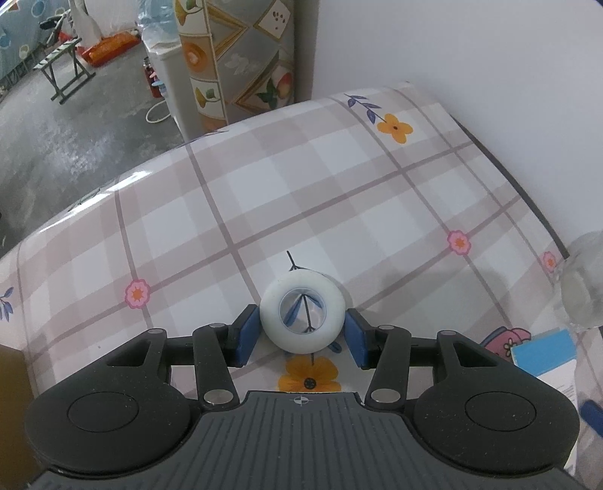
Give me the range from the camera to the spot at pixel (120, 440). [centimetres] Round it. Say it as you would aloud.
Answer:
four centimetres
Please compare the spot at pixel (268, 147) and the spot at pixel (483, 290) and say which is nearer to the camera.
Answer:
the spot at pixel (483, 290)
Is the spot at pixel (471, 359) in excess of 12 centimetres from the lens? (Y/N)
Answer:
N
